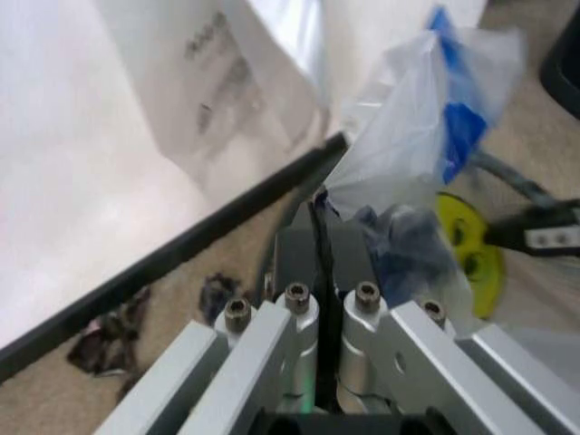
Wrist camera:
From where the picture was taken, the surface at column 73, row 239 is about 14.6 inches away.
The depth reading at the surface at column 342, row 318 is 3.6 inches.
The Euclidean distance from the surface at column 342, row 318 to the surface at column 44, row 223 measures 15.2 inches.
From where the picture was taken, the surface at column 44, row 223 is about 13.3 inches away.
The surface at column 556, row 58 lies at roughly 24.4 inches from the camera.
